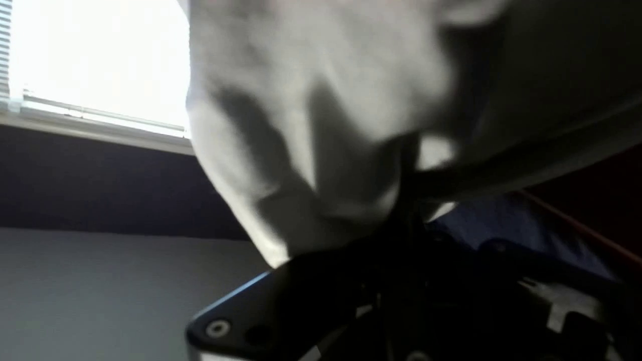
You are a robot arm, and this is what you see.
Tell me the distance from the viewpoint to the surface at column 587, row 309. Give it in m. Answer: 0.098
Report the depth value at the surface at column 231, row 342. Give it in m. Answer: 0.082
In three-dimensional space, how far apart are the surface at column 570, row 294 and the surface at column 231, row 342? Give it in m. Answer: 0.090
